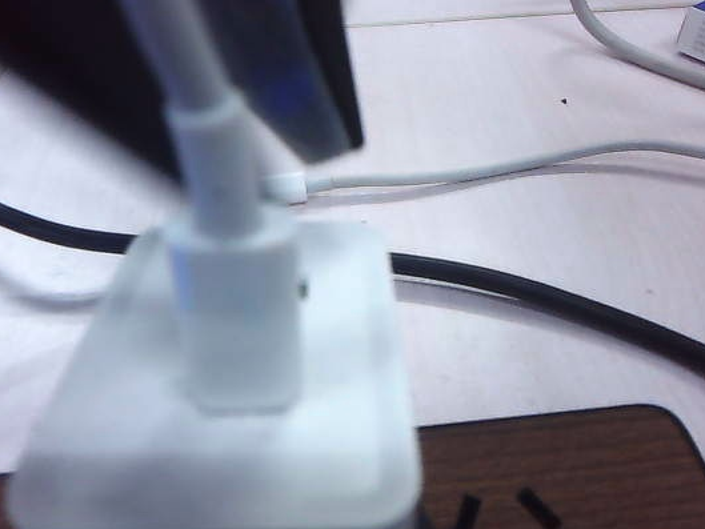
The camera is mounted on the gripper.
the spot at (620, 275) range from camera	0.207 m
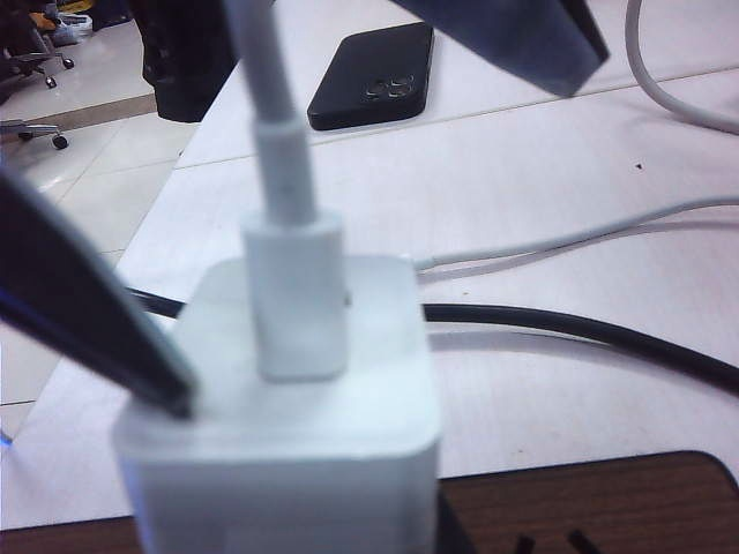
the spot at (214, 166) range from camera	0.366 m
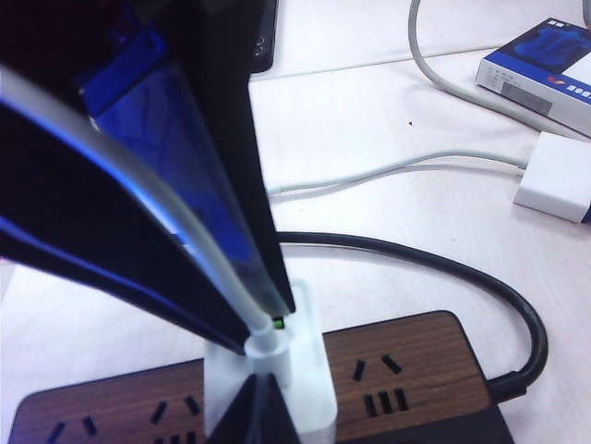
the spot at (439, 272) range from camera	0.245 m
